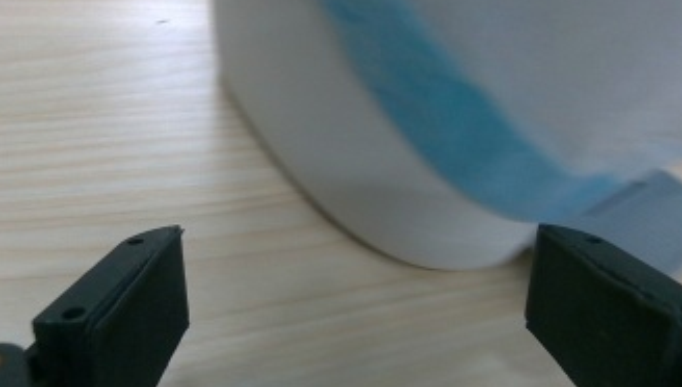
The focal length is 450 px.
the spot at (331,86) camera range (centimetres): 13
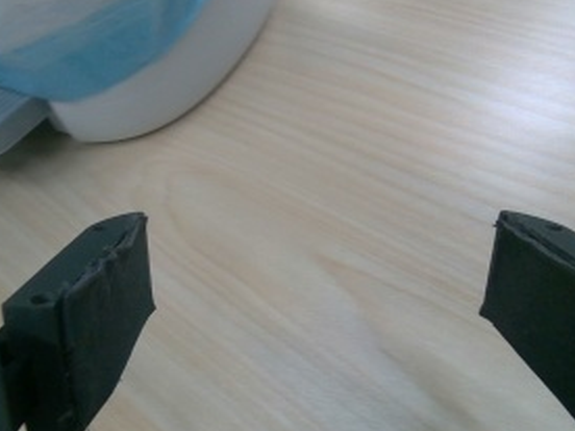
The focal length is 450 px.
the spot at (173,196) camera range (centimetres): 18
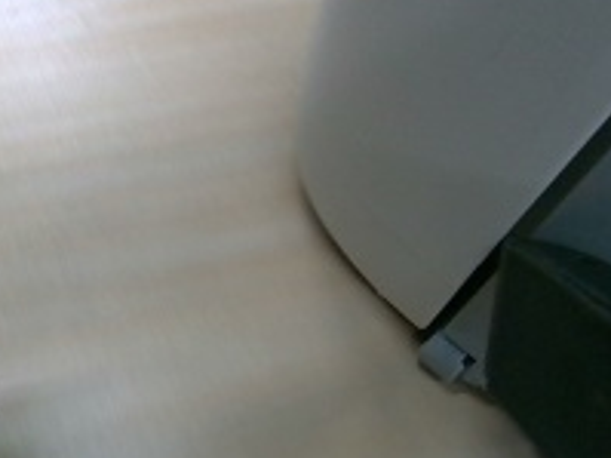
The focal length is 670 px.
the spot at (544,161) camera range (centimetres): 9
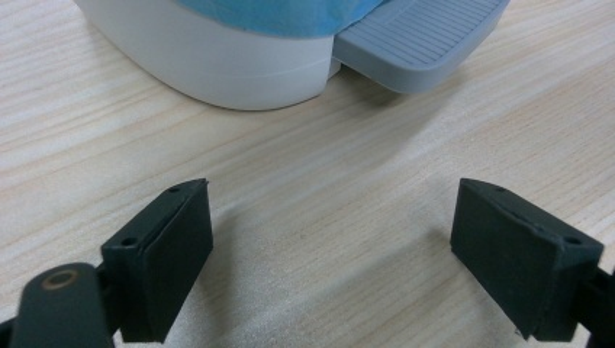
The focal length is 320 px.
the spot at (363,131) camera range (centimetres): 13
